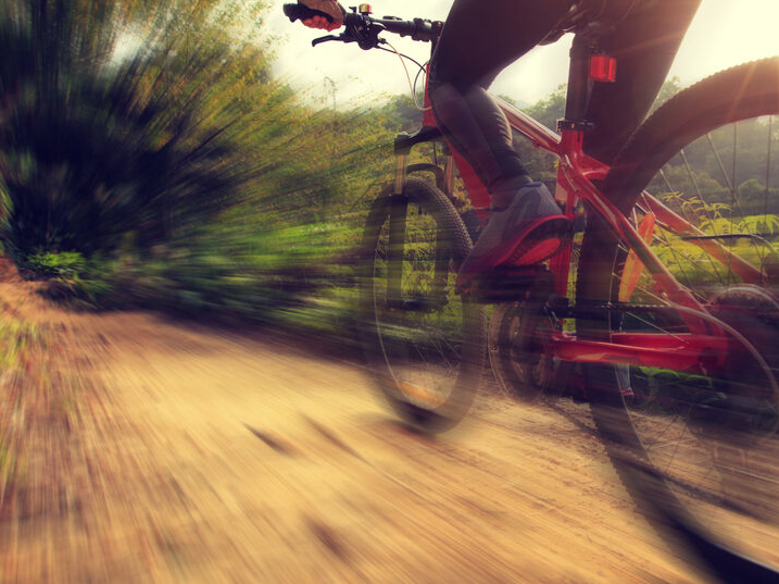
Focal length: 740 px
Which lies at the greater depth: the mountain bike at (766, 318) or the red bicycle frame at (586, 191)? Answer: red bicycle frame
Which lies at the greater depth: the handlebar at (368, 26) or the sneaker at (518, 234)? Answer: handlebar
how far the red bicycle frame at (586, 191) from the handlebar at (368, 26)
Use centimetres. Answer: 87.9
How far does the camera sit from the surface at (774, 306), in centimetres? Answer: 104.2
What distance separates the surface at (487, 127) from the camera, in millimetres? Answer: 1450
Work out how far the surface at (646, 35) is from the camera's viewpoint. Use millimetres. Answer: 1467
